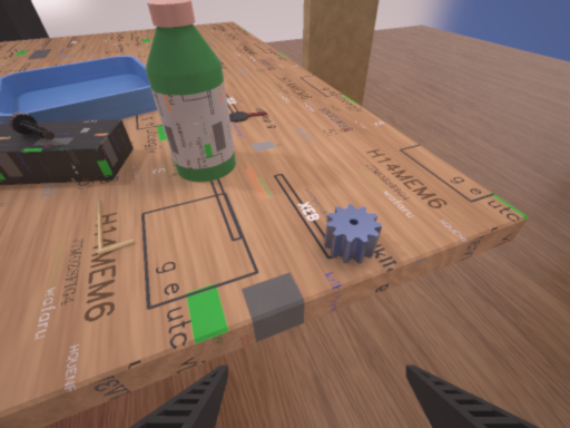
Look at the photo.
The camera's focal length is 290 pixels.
Question: How far left or right should I steer the arm to line up with the bolt near (26, 124)?
a) left 24.6cm
b) right 24.6cm
Answer: a

Question: Which side of the fingers is the bottle near (189, 94) on, and how far over?
a) left 8.5cm
b) right 8.5cm
Answer: a

Question: Please tell me the depth of the hex key near (101, 236) as seen from the camera.
a) 22.0cm
b) 10.3cm
Answer: a

